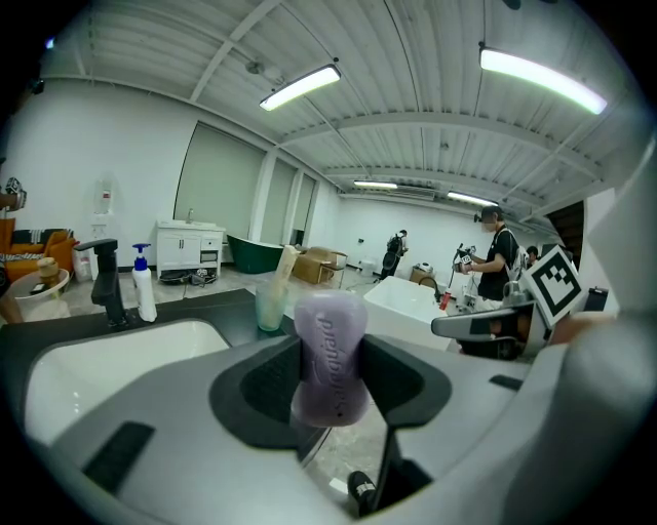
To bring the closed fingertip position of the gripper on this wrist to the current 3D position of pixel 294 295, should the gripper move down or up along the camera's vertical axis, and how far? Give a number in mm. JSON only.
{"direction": "down", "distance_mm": 458}

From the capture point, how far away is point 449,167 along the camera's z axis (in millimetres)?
2330

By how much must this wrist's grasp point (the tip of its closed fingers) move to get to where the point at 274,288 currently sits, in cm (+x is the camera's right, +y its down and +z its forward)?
(-13.3, 0.8, 23.5)

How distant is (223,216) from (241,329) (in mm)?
3057

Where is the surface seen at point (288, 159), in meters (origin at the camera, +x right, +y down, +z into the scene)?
(-0.953, -2.475, 3.270)

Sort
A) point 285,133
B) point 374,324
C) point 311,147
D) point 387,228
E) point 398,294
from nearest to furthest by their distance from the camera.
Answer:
point 374,324
point 398,294
point 285,133
point 311,147
point 387,228

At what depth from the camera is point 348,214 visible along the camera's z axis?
525.1cm

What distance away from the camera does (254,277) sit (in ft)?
8.524

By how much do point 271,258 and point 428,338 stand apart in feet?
9.447

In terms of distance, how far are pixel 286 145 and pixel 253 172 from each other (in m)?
0.910

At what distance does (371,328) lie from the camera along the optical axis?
1.171 meters

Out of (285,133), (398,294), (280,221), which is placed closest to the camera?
(398,294)

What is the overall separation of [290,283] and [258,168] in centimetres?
252.9

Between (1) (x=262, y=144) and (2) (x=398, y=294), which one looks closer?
(2) (x=398, y=294)

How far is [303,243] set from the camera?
4.636 meters

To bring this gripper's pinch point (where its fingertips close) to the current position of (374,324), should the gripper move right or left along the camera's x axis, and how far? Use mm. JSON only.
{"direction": "right", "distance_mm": 354}

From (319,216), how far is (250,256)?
8.932 ft

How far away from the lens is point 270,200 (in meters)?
3.314

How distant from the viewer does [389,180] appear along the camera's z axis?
3741 millimetres

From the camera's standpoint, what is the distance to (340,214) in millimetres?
5397

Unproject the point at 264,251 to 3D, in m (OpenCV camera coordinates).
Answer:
(-1.203, -0.193, 2.773)

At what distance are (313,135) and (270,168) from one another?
1.229m

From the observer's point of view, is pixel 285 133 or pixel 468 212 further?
pixel 468 212

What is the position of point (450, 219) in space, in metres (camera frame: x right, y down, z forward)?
(3.399, -1.182, 3.612)

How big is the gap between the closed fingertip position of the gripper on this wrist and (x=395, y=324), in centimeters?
116.0

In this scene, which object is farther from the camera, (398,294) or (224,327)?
(398,294)

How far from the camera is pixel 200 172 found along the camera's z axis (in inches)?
77.16
